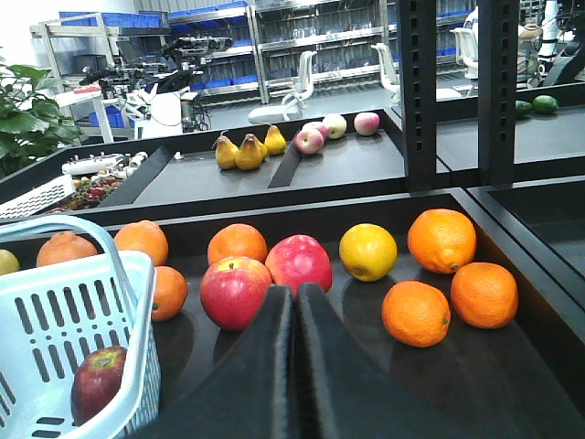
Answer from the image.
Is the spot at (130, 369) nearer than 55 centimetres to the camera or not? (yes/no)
Yes
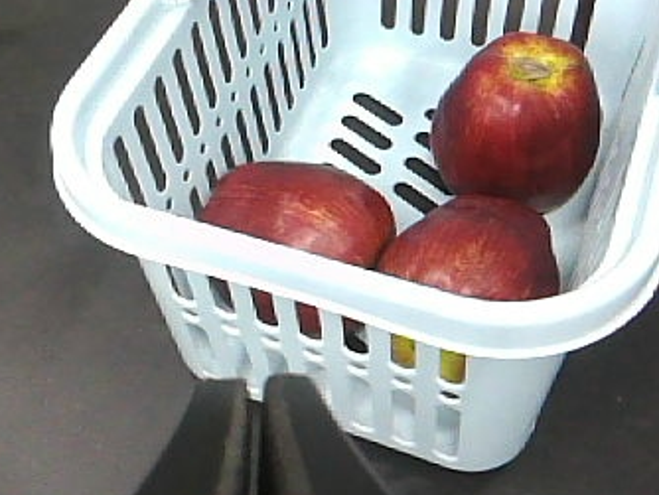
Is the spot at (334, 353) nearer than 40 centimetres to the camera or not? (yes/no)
Yes
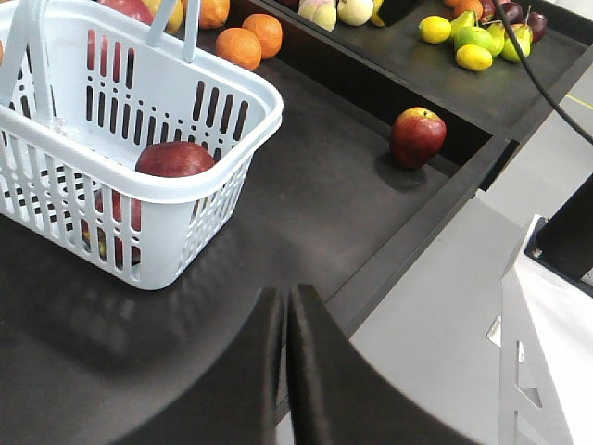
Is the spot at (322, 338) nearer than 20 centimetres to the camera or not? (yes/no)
Yes
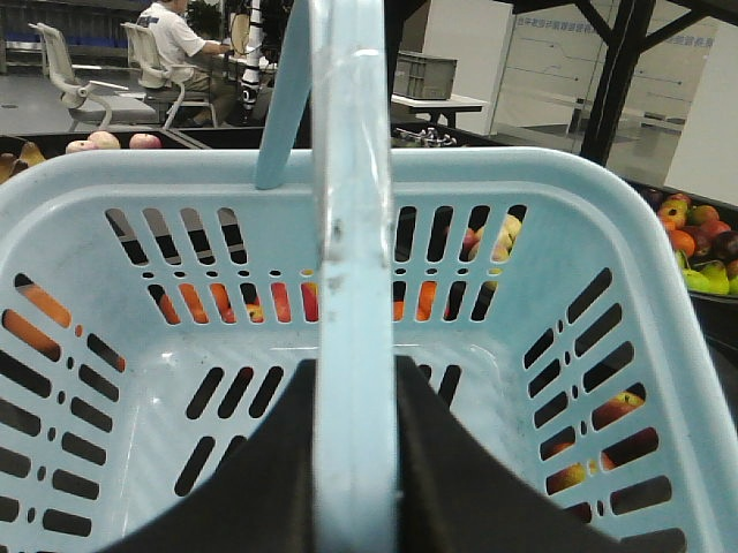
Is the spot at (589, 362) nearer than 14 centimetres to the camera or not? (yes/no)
No
